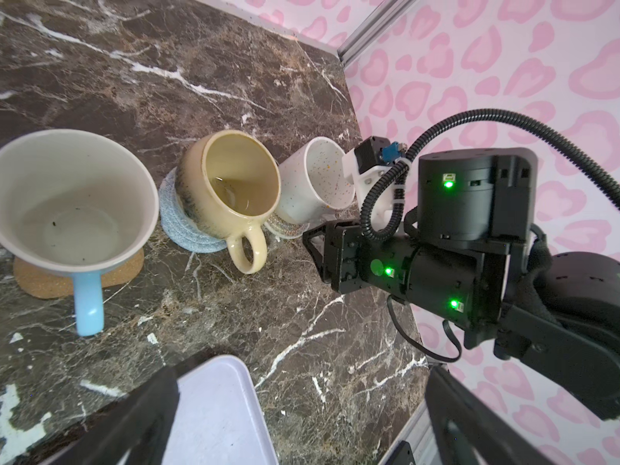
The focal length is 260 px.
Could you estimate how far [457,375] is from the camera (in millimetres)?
609

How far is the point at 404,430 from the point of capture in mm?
470

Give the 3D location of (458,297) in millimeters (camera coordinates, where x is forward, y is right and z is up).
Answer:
(190, 105, -43)

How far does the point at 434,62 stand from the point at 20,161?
0.631 metres

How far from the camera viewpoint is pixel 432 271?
0.679 feet

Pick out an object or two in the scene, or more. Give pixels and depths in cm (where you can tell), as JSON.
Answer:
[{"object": "yellow cup", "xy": [227, 189], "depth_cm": 32.8}, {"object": "speckled cup", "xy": [313, 181]}, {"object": "cream coaster", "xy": [285, 229], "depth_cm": 38.1}]

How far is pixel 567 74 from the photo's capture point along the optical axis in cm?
41.1

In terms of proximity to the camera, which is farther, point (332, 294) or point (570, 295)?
point (332, 294)

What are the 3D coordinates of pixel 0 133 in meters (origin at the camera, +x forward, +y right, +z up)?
(0.211, -0.264, 0.079)

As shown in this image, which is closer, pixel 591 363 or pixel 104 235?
pixel 591 363

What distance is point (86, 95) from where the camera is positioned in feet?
0.843

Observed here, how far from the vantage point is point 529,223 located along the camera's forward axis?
169 millimetres

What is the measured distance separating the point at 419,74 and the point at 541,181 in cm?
29.6

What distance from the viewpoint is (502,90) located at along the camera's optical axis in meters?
0.466

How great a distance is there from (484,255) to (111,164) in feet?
0.873

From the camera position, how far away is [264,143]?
1.305 feet

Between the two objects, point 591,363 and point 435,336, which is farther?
point 435,336

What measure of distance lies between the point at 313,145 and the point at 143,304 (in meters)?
0.253
